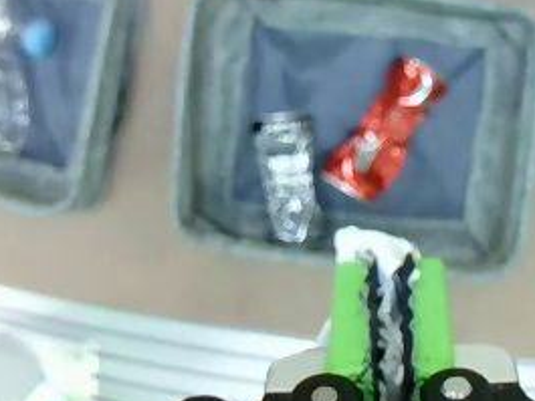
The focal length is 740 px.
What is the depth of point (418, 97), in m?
0.60
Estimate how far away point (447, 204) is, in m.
0.65
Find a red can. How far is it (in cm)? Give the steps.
Location: (364, 166)
Endpoints: (345, 192), (430, 69)
Size in pixels = √((430 - 345)² + (192 - 69)²) = 150 px
Physical size ≈ 12.1 cm
Depth = focal length × physical size / size in pixels = 740 × 12.1 / 150 = 59.7 cm
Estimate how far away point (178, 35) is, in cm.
65.1
